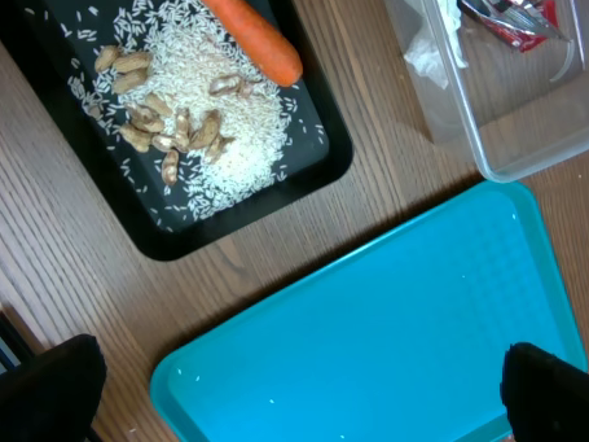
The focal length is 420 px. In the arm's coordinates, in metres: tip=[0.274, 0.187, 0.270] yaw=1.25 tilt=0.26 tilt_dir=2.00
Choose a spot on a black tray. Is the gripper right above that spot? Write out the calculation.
Black tray: pixel (166, 235)
Going straight down, the gripper lands at: (241, 162)
Error right in the image ~ -0.065 m
Error up in the image ~ -0.062 m
Image right, in the arm's axes = (cos(yaw), sin(yaw)) = (cos(1.25), sin(1.25)) = (0.315, 0.949)
Image up, in the arm's axes = (-sin(yaw), cos(yaw)) = (-0.949, 0.315)
Move = error right * image right + error up * image up = -0.065 * (0.315, 0.949) + (-0.062) * (-0.949, 0.315) = (0.038, -0.081) m
New position = tip + move = (0.274, 0.187) + (0.038, -0.081) = (0.312, 0.106) m
Length of the move = sqrt(0.038**2 + (-0.081)**2) = 0.089 m
Lined up (within 0.02 m)? 0.089 >= 0.02, so no
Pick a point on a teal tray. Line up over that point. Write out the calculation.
Teal tray: pixel (361, 358)
Going straight down, the gripper lands at: (241, 162)
Error right in the image ~ 0.116 m
Error up in the image ~ -0.206 m
Image right, in the arm's axes = (cos(yaw), sin(yaw)) = (cos(1.25), sin(1.25)) = (0.315, 0.949)
Image up, in the arm's axes = (-sin(yaw), cos(yaw)) = (-0.949, 0.315)
Move = error right * image right + error up * image up = 0.116 * (0.315, 0.949) + (-0.206) * (-0.949, 0.315) = (0.232, 0.045) m
New position = tip + move = (0.274, 0.187) + (0.232, 0.045) = (0.506, 0.232) m
Length of the move = sqrt(0.232**2 + 0.045**2) = 0.236 m
Lined up before the move (within 0.02 m)? 0.236 >= 0.02, so no
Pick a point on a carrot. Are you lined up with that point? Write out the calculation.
Carrot: pixel (267, 47)
Going straight down, the gripper lands at: (241, 162)
Error right in the image ~ 0.021 m
Error up in the image ~ 0.089 m
Image right, in the arm's axes = (cos(yaw), sin(yaw)) = (cos(1.25), sin(1.25)) = (0.315, 0.949)
Image up, in the arm's axes = (-sin(yaw), cos(yaw)) = (-0.949, 0.315)
Move = error right * image right + error up * image up = 0.021 * (0.315, 0.949) + 0.089 * (-0.949, 0.315) = (-0.078, 0.048) m
New position = tip + move = (0.274, 0.187) + (-0.078, 0.048) = (0.196, 0.235) m
Length of the move = sqrt((-0.078)**2 + 0.048**2) = 0.092 m
Lined up (within 0.02 m)? 0.092 >= 0.02, so no
